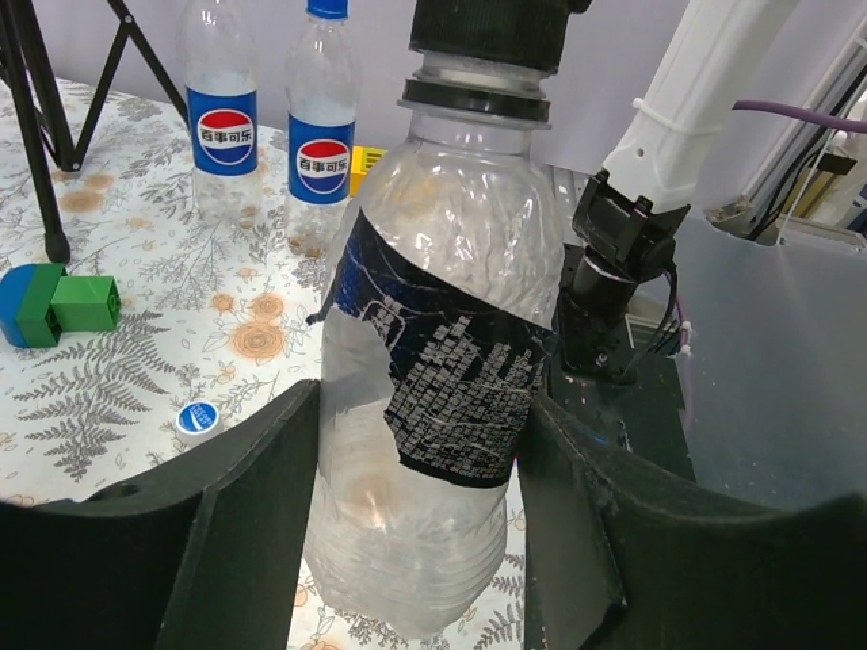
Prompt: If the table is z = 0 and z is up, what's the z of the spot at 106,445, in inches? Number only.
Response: 0.0

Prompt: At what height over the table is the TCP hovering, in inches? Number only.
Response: 9.0

